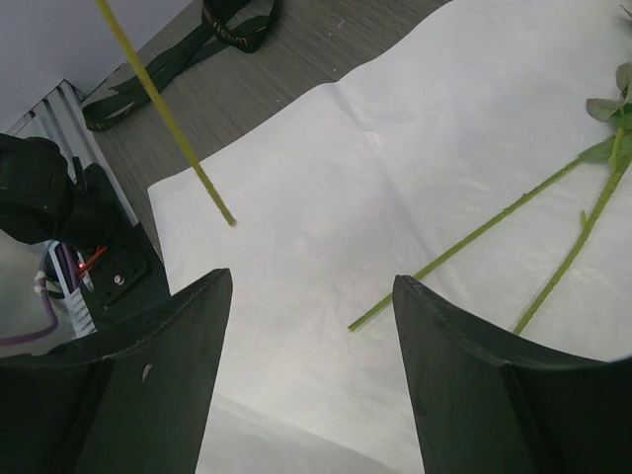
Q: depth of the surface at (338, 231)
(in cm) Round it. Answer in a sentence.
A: I'd estimate 36 centimeters.
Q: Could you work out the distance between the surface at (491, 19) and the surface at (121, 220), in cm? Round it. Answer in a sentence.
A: The distance is about 46 centimeters.
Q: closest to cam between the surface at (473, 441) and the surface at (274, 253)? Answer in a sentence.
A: That would be the surface at (473, 441).
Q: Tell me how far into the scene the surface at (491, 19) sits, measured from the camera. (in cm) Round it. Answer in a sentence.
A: I'd estimate 38 centimeters.
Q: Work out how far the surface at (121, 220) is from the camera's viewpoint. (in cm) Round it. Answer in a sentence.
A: It's about 46 centimeters away.
